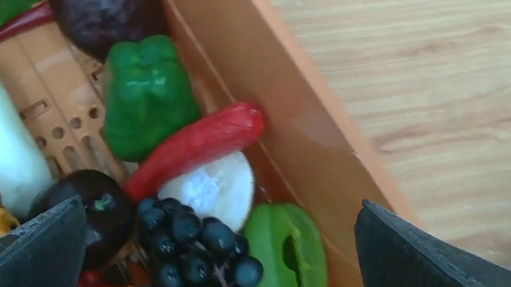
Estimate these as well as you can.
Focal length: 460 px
<question>Would pushing the red pepper at column 228, row 130 to the right, as seen from the camera, move it toward the green pepper at column 149, row 98? Return JSON.</question>
<answer>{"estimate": "no"}</answer>
<question>If the image were rotated by 180 degrees, would the red pepper at column 228, row 130 lie to the right or left of the green pepper at column 149, row 98? Return JSON.</question>
<answer>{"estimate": "left"}</answer>
